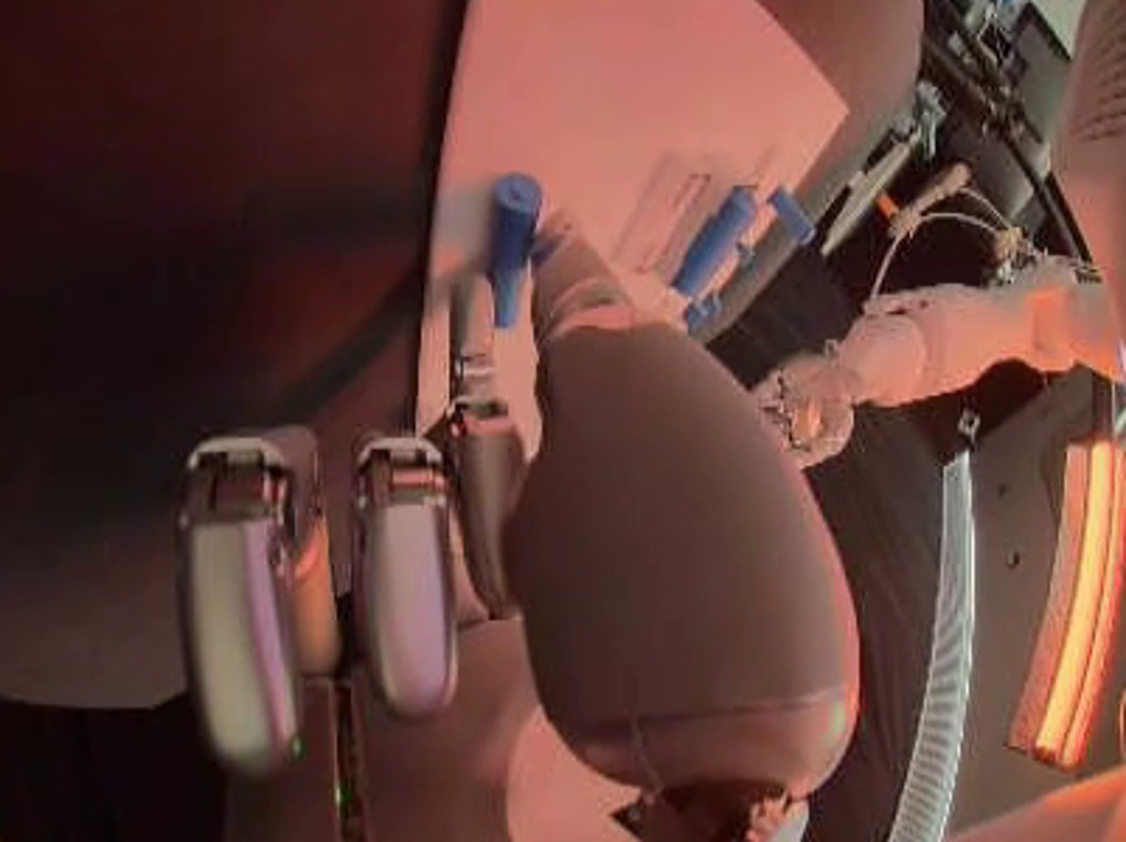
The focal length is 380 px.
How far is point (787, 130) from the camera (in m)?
0.205
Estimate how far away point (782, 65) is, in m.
0.146
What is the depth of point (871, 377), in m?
0.346
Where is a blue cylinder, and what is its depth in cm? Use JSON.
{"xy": [737, 211], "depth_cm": 17.3}
